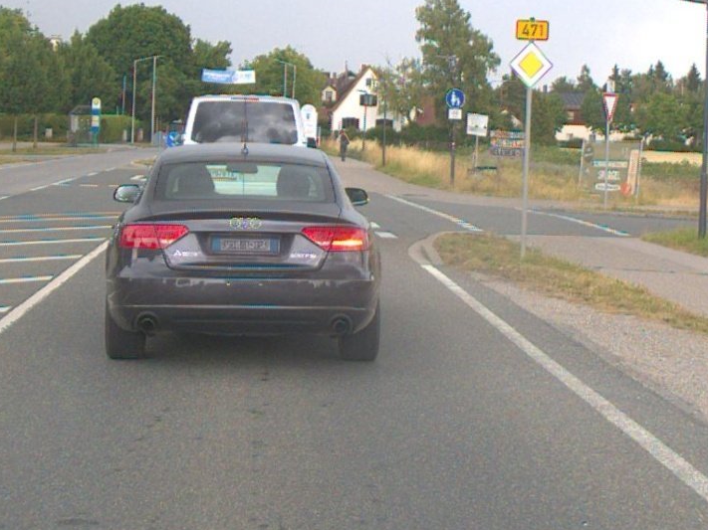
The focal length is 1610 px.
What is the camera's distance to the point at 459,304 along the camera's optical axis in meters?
14.5

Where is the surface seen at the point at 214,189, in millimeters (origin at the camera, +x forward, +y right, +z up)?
(10042, -874, 453)

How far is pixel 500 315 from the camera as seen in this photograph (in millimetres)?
13604

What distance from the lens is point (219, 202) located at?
977 centimetres

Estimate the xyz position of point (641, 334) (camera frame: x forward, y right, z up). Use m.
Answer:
(13.23, 2.34, -0.53)

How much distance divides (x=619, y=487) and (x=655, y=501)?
9.9 inches

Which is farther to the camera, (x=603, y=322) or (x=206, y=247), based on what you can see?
(x=603, y=322)

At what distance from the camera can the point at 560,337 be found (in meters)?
12.3

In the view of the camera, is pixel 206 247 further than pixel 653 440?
Yes

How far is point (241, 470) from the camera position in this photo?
731 cm

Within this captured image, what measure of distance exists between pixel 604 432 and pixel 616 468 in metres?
0.92

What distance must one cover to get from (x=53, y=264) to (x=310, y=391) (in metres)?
9.29

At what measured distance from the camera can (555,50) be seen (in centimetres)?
2022

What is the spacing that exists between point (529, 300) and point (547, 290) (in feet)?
3.17

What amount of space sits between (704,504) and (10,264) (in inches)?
495

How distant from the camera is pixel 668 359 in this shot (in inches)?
468

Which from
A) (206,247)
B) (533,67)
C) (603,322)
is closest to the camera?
(206,247)

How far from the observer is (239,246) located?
9700 mm

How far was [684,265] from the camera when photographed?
23074mm

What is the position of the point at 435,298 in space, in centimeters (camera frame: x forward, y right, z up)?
(1492, 75, -29)

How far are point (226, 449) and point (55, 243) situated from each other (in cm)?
1394

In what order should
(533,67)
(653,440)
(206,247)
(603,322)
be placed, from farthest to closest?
(533,67)
(603,322)
(206,247)
(653,440)
